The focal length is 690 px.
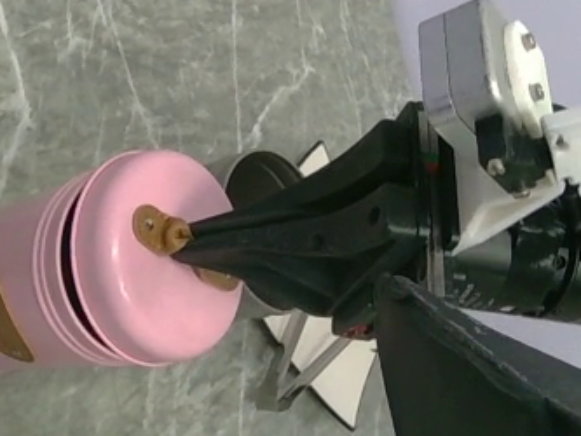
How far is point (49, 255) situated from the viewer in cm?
31.0

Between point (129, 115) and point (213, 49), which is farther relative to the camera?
point (213, 49)

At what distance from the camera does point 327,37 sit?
83.7 centimetres

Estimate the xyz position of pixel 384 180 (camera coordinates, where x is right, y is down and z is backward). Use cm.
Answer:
(3.6, -1.5, -27.0)

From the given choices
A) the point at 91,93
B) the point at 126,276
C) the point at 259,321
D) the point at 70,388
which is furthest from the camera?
the point at 259,321

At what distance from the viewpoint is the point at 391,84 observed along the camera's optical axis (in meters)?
0.946

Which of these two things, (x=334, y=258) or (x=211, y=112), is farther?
(x=211, y=112)

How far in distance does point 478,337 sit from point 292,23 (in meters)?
0.713

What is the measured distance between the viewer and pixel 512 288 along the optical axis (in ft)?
0.949

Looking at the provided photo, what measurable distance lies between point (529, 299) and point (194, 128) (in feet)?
1.288

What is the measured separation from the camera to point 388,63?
3.112 feet

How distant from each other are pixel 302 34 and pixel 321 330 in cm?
34.3

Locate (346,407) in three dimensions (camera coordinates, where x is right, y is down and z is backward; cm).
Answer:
(5.3, 18.5, -68.4)

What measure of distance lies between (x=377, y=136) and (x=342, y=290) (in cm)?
7.3

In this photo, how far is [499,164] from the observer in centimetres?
20.8

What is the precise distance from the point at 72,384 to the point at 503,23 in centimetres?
37.7

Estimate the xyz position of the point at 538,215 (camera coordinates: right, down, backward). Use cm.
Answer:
(9.8, -0.1, -28.5)

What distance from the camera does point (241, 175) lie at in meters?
0.436

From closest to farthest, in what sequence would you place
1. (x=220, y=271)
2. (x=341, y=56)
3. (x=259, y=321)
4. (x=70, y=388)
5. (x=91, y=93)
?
(x=220, y=271) → (x=70, y=388) → (x=91, y=93) → (x=259, y=321) → (x=341, y=56)

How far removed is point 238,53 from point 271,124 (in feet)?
0.265

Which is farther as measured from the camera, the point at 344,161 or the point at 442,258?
the point at 344,161

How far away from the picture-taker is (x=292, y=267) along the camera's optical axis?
0.307 m

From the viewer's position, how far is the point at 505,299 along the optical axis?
0.961ft
